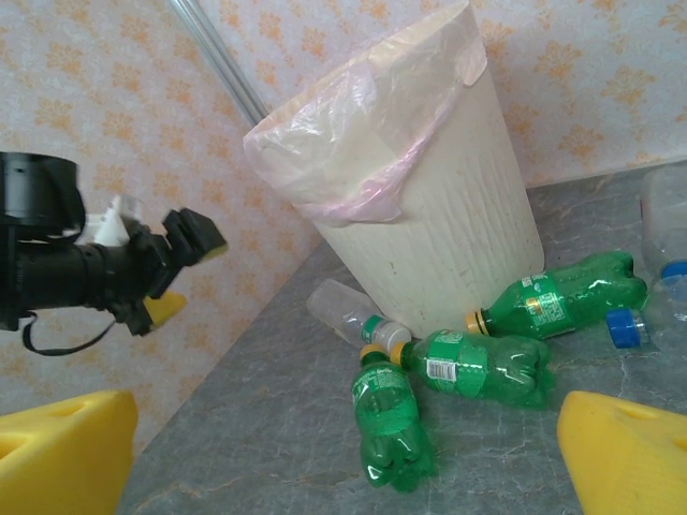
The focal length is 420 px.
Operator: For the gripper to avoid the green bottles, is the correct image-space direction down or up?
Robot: up
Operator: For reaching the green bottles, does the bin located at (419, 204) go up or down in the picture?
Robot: down
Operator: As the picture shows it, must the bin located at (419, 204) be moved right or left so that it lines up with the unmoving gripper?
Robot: left
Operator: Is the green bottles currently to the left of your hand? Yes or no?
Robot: No
